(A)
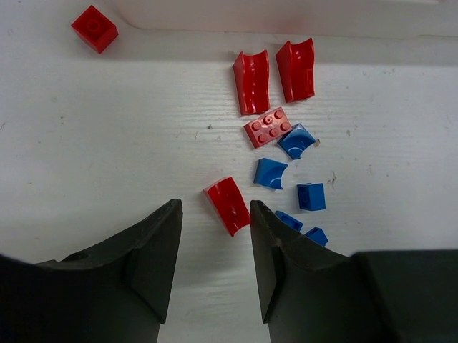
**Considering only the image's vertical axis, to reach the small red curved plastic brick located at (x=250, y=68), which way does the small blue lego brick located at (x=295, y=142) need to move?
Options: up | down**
up

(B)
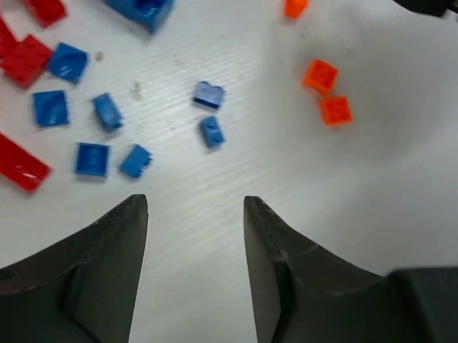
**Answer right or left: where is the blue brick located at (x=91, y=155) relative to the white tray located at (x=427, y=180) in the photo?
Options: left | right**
left

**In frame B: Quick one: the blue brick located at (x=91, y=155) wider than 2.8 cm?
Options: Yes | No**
No

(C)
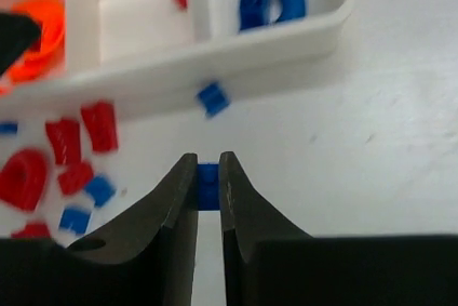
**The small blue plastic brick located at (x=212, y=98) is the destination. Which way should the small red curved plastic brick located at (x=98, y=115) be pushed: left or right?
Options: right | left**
right

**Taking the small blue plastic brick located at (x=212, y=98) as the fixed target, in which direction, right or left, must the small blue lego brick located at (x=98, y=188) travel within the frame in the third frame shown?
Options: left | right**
right

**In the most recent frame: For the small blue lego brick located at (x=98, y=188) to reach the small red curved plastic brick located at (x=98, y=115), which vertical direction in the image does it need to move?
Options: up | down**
up

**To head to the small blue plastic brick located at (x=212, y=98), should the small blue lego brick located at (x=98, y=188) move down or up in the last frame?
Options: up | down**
up

